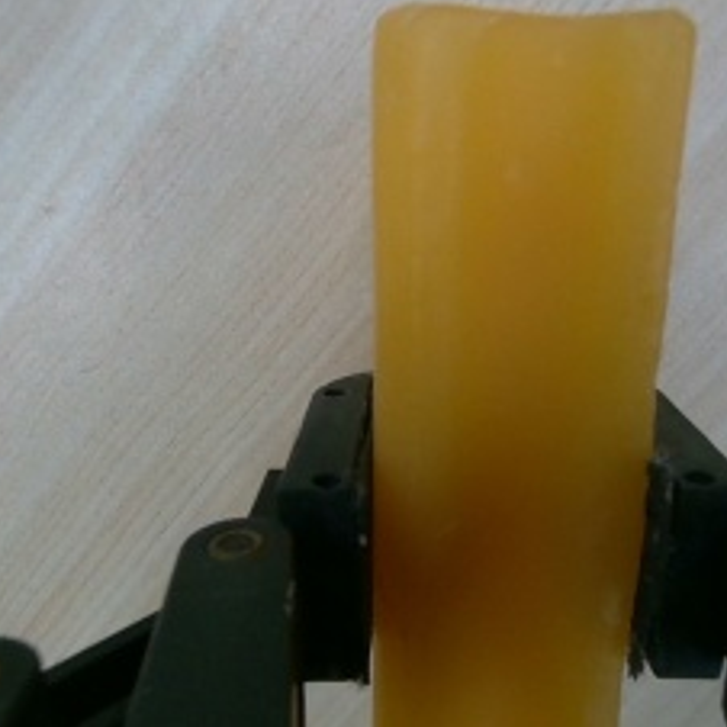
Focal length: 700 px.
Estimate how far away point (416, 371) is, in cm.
7.3
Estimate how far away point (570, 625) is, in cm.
7.9
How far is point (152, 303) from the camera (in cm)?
13.6
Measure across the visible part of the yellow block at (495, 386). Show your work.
Real size: about 3.0 cm
Edge pixels: (377, 386), (651, 386)
Apparent size = 651 - 377 = 274 px
